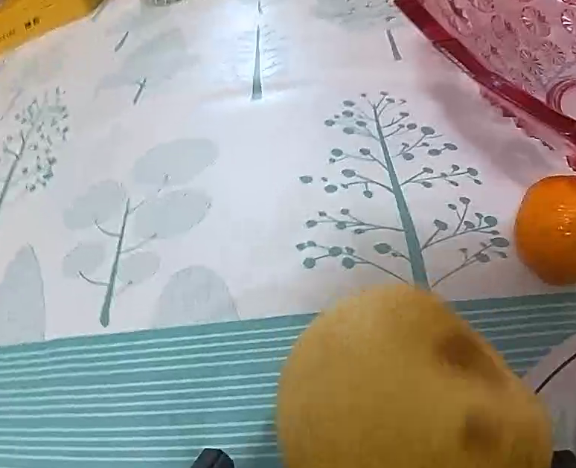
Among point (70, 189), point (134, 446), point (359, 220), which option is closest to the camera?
point (134, 446)

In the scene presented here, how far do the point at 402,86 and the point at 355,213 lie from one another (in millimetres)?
96

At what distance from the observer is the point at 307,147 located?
21.7 cm

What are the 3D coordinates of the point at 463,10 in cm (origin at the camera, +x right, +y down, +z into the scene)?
(8.5, -12.6, 21.4)

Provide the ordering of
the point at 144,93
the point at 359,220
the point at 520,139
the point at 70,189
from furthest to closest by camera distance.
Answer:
1. the point at 144,93
2. the point at 70,189
3. the point at 520,139
4. the point at 359,220

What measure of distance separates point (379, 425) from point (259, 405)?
73 mm

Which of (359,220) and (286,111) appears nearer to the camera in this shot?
(359,220)

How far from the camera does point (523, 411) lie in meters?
0.08

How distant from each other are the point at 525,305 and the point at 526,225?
31 mm

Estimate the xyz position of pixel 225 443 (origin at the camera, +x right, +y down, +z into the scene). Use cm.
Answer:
(-2.3, 6.8, 14.1)

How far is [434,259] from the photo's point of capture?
17.1 centimetres

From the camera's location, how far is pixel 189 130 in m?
0.24

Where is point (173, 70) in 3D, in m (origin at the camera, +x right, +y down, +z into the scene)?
(-0.078, -0.110, 0.285)

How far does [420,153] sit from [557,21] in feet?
0.51

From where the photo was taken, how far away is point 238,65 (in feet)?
0.90

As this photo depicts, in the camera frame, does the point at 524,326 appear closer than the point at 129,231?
Yes

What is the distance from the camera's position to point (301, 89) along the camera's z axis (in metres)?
0.25

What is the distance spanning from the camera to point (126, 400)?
0.16 metres

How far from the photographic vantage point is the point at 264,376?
6.02 inches

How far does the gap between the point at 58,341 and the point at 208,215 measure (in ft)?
0.28

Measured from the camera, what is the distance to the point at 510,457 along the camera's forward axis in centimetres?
7.5

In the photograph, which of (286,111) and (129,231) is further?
(286,111)

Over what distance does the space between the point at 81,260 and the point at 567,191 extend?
0.669 feet
